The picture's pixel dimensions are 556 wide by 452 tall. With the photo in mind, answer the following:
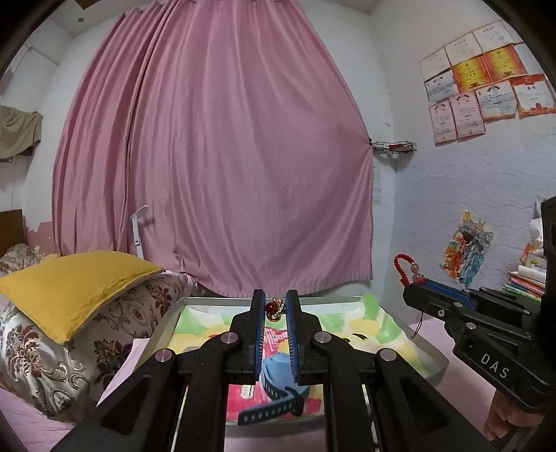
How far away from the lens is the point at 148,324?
0.545 metres

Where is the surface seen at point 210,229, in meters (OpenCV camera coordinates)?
(-0.392, -0.075, 1.253)

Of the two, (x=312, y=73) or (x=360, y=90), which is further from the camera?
(x=360, y=90)

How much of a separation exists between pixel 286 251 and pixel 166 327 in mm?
1071

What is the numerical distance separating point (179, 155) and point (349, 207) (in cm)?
111.1

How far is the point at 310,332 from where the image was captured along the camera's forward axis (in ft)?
0.272

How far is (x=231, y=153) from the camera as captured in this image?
3.789ft

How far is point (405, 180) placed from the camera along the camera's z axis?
1251 millimetres

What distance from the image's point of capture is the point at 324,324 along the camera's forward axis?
0.341 metres

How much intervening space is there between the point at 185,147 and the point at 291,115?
2.203ft

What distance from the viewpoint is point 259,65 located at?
1047 millimetres

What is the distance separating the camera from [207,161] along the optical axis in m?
1.165

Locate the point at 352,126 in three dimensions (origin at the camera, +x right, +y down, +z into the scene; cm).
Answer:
(51.7, -77.1, 120.1)

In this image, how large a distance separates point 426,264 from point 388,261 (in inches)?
15.21

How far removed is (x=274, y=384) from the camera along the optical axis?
0.156 meters

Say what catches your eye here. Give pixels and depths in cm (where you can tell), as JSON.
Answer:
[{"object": "grey tray", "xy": [163, 325], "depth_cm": 25.6}, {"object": "yellow pillow", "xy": [70, 282]}, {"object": "small red-stone ring", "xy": [274, 308]}, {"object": "pink curtain", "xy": [215, 156], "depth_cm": 115.7}, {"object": "floral cushion", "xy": [87, 344]}, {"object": "blue watch band", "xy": [275, 386]}]

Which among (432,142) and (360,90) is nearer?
(432,142)

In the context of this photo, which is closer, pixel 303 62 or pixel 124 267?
pixel 124 267
